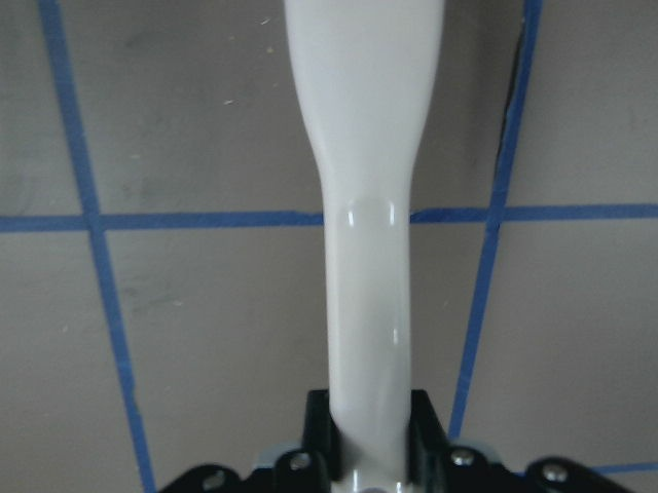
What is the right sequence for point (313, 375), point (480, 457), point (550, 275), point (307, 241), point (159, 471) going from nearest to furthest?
point (480, 457) → point (307, 241) → point (550, 275) → point (313, 375) → point (159, 471)

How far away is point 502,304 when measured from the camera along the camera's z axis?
319mm

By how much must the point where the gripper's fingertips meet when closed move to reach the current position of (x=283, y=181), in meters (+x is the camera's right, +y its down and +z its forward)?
(-0.039, -0.096, 0.109)

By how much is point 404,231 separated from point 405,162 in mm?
19

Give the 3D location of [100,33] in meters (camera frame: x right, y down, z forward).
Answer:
(-0.111, -0.104, 0.230)

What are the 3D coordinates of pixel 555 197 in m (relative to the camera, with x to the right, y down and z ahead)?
(0.135, -0.030, 0.285)

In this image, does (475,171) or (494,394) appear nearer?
(475,171)

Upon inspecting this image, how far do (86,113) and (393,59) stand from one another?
18.9 cm

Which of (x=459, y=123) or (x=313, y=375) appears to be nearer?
(x=459, y=123)

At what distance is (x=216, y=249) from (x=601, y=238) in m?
0.240

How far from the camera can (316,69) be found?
4.85 inches

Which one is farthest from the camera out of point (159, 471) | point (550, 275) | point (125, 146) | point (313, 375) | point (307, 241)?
point (159, 471)

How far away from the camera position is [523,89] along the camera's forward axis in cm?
25.4

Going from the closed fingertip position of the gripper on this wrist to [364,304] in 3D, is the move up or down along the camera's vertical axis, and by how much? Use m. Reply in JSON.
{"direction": "up", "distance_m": 0.042}

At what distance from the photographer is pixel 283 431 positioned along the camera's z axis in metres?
0.357

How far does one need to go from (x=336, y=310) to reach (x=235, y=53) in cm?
16.4

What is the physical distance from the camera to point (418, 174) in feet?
0.895

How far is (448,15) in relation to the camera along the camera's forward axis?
0.770 ft

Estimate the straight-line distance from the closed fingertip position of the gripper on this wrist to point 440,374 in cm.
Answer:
19.7

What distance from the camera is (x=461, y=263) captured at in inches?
11.89

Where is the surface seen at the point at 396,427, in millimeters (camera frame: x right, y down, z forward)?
(18, 50, 133)

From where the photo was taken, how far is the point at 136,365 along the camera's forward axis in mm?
320

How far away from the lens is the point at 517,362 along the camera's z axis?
34.2 cm

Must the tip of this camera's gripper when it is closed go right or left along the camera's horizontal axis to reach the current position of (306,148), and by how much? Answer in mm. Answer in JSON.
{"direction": "left", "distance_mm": 25}

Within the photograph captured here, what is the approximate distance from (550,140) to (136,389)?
0.309 m

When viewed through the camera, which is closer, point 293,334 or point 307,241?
point 307,241

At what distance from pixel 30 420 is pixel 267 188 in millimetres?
244
